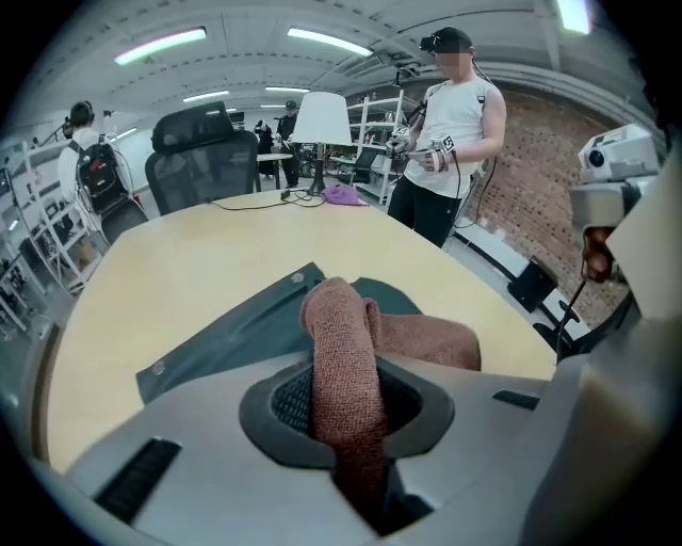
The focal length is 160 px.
Operator: The spot at pixel (466, 255) to the spot at pixel (333, 214), how far?
(1) 122.7 cm
(2) 231.9 cm
Robot: 2
Operator: What's the depth of the brown cloth at pixel (344, 342) in this frame?
(1) 8.2 cm
(2) 14.1 cm
(3) 4.8 cm
Robot: 1
Operator: What is the depth value of the spot at pixel (406, 252)?
(1) 36.4 cm
(2) 24.9 cm
Robot: 1
Operator: Which one is more in the foreground, the spot at pixel (238, 201) or the spot at pixel (203, 247)?
(1) the spot at pixel (238, 201)
(2) the spot at pixel (203, 247)
Robot: 2
Operator: Using depth, how far is the spot at pixel (421, 378) from the brown cloth at pixel (344, 342)?
(1) 8.7 cm
(2) 4.2 cm
(3) 18.0 cm
Robot: 2
Operator: Find the distance between the spot at pixel (421, 378) and the camera.
(1) 6.2 cm
(2) 3.6 cm
Robot: 1
